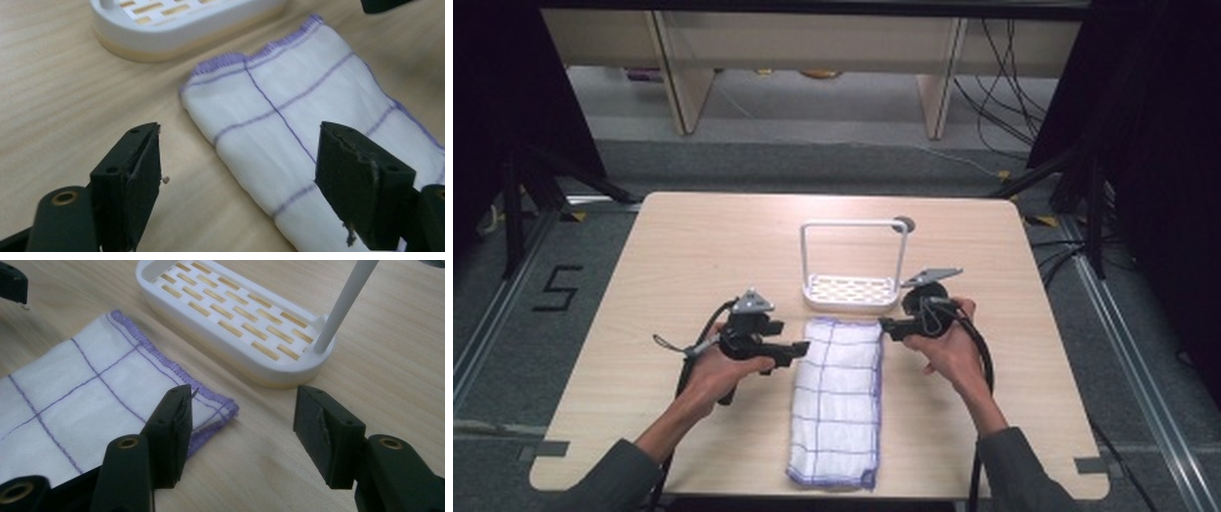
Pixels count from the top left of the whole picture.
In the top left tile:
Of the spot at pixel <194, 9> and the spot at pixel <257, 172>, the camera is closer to the spot at pixel <257, 172>.
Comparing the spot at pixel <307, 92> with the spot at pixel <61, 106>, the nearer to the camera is the spot at pixel <61, 106>.
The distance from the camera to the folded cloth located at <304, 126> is 159 millimeters.
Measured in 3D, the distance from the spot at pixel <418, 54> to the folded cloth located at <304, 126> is 164 millimeters.
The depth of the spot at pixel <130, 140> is 83 millimeters.
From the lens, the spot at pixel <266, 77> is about 173 millimeters away.
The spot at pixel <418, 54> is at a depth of 242 millimeters.
